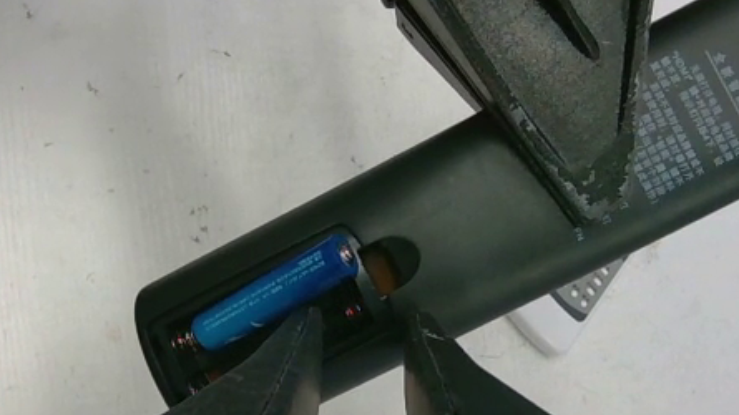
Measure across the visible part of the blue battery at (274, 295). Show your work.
Physical span ~ 4.1 cm
Edge pixels: (198, 339), (352, 251)
Span in pixels = sqrt((352 - 198)**2 + (339 - 251)**2) = 177 px
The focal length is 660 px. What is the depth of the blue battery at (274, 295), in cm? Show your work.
Depth = focal length * physical span / span in pixels = 660 * 4.1 / 177 = 15.3 cm
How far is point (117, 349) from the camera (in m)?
0.34
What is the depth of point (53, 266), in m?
0.34
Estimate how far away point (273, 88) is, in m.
0.40
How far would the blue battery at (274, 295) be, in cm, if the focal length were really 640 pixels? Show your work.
Depth = focal length * physical span / span in pixels = 640 * 4.1 / 177 = 14.8 cm
